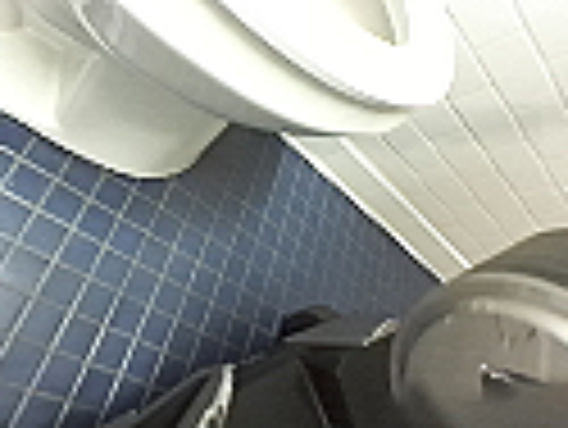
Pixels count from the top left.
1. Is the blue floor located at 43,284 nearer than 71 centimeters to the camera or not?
yep
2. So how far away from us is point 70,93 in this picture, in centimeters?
53.7 centimeters
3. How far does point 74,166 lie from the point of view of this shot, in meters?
0.627 meters
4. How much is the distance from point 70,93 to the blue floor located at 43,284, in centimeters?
26.3 centimeters
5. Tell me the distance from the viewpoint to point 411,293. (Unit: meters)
1.177 meters
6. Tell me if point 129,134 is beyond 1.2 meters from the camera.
nope
